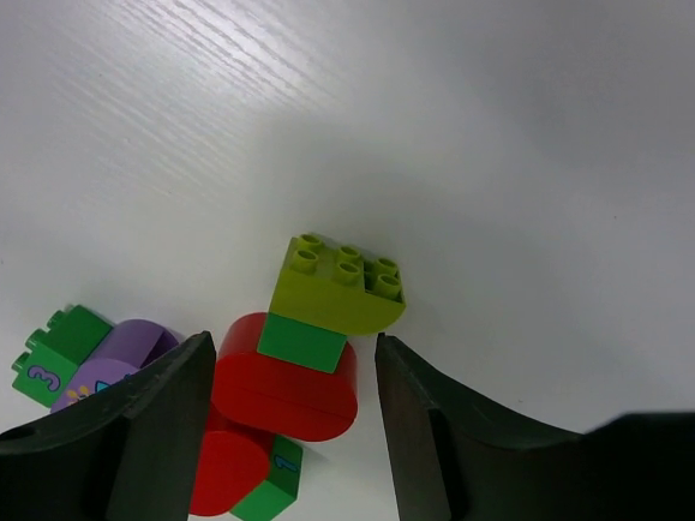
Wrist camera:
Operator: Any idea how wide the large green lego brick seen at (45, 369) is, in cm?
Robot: 2.4 cm
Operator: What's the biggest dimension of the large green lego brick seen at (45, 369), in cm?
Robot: 4.4 cm
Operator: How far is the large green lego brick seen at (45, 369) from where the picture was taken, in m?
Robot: 0.196 m
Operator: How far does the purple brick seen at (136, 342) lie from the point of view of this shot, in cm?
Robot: 20.5 cm
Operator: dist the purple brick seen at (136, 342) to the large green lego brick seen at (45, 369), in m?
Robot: 0.038 m
